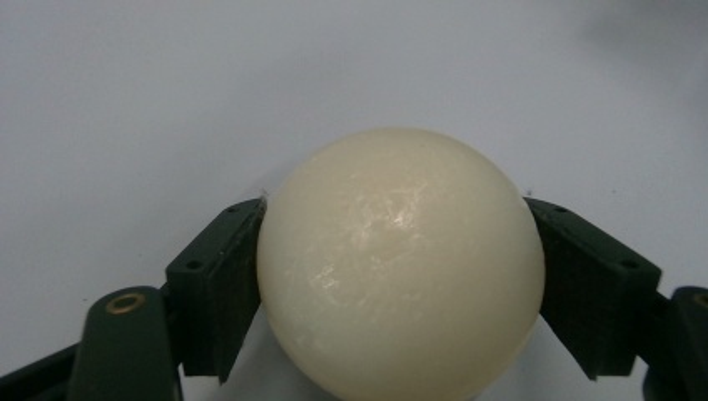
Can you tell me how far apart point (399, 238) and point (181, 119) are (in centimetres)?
10.3

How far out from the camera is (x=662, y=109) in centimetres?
13.7

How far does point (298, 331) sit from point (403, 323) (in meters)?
0.020

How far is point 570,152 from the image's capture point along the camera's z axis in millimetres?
129

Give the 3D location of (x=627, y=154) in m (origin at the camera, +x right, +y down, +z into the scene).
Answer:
(0.098, -0.017, 0.129)

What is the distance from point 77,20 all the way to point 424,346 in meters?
0.187

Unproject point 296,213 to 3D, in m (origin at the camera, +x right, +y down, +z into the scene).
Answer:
(-0.012, 0.003, 0.077)

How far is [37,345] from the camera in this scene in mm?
101

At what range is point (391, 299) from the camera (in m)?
0.066

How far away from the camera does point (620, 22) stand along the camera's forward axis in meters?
0.157

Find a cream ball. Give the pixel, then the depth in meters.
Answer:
(401,264), 0.068 meters

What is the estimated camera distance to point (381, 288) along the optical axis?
66 mm

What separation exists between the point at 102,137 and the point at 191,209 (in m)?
0.046

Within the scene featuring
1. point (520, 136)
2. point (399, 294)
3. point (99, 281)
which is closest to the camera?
point (399, 294)

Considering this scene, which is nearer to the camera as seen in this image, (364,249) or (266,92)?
(364,249)

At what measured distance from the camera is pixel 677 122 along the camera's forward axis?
135 millimetres

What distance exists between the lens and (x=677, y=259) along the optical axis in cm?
11.3

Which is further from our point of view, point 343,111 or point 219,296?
point 343,111
